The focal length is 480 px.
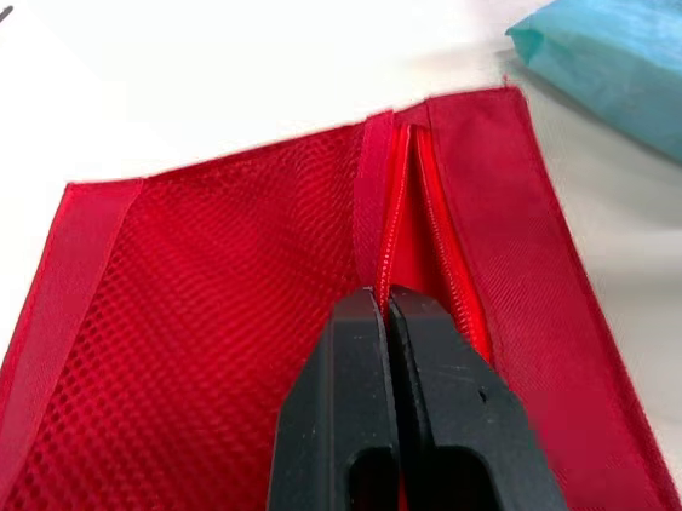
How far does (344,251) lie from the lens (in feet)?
0.391

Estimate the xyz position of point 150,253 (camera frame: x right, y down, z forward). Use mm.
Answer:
(-60, -1, 149)

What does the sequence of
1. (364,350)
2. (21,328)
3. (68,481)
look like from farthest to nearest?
(21,328) > (68,481) > (364,350)

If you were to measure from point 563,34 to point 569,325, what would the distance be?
109mm

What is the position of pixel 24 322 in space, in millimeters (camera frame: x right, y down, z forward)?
(-103, 22, 152)

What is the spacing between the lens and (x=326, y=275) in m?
0.119

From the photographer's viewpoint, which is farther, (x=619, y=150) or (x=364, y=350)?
(x=619, y=150)

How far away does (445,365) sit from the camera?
0.220 ft

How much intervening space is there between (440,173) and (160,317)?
0.282 ft

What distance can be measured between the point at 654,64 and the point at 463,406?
0.136m

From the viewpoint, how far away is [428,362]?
0.067m

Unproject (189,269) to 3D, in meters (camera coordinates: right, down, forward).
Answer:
(-0.044, 0.004, 0.139)

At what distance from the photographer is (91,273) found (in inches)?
5.97

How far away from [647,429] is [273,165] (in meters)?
0.121

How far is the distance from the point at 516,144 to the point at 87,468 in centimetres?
14.5

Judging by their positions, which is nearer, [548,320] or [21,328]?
[548,320]

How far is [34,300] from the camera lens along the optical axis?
0.156m

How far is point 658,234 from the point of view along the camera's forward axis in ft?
0.462

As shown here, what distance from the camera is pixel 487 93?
16.8 cm

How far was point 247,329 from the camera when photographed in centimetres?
12.0

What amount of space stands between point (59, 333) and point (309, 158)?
0.300ft

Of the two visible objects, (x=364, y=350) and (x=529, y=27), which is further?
(x=529, y=27)

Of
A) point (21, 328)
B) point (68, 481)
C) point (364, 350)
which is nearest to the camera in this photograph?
point (364, 350)
